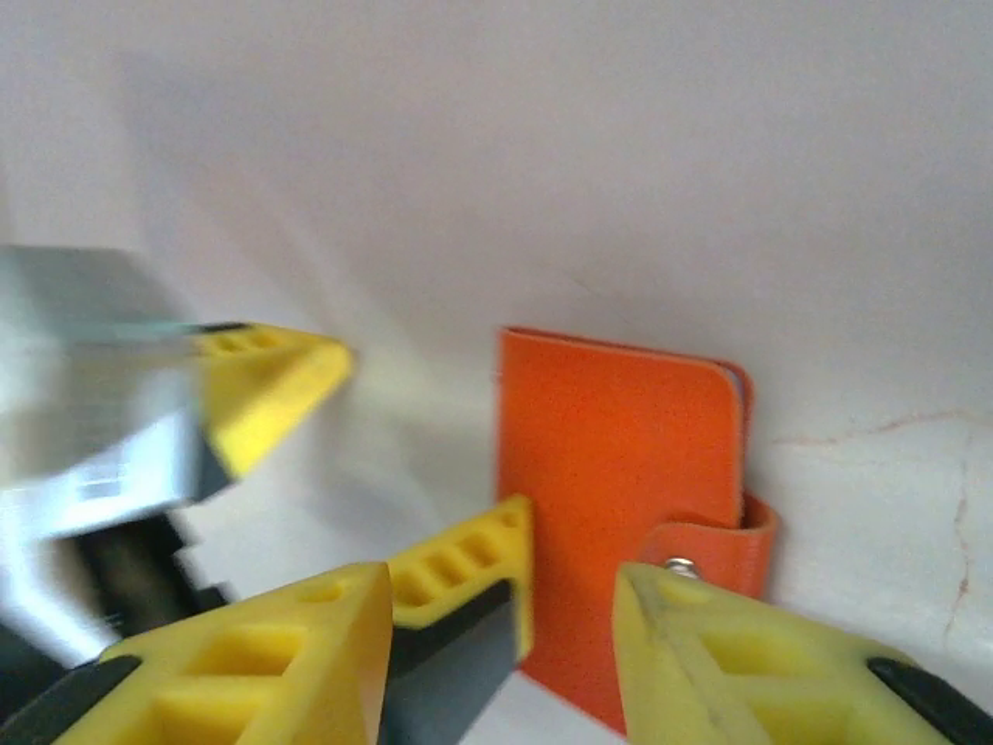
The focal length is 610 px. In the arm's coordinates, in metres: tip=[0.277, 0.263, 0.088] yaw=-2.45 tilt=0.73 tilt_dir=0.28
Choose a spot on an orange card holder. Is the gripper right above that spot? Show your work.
Orange card holder: at (622, 438)
Spot straight below the gripper: (676, 475)
Gap right in the image ~ -0.014 m
Gap up in the image ~ 0.006 m
Image right, in the arm's axes = (cos(yaw), sin(yaw)) = (cos(-2.45), sin(-2.45)) = (-0.770, -0.638)
Image up, in the arm's axes = (-sin(yaw), cos(yaw)) = (0.638, -0.770)
Move = gap right * image right + gap up * image up = -0.014 * (-0.770, -0.638) + 0.006 * (0.638, -0.770) = (0.015, 0.004) m
Goal = tip + move = (0.277, 0.263) + (0.015, 0.004) = (0.292, 0.267) m
Distance to move = sqrt(0.015**2 + 0.004**2) = 0.016 m
Lined up (within 0.02 m)? 0.016 < 0.02, so yes
